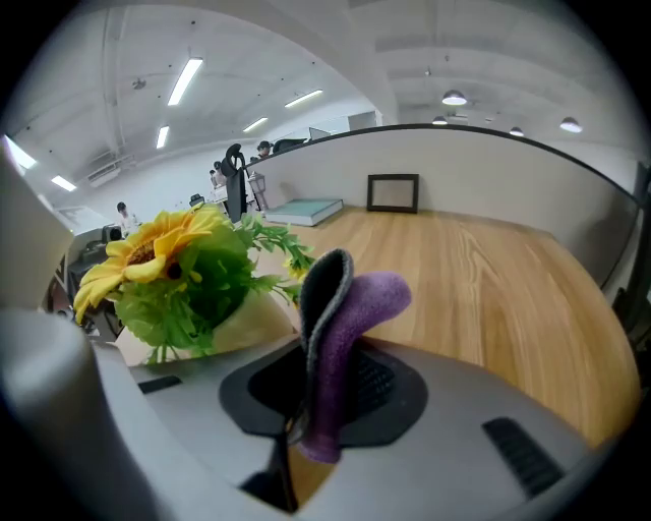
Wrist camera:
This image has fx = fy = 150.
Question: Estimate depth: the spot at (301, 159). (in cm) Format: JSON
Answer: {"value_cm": 51.7}

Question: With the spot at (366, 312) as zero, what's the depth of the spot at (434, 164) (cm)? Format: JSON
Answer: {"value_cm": 25.0}

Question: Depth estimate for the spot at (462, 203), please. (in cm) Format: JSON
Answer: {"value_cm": 34.1}

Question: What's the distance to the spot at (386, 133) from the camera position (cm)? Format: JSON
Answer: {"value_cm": 34.9}

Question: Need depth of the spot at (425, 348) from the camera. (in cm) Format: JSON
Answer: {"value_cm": 12.1}

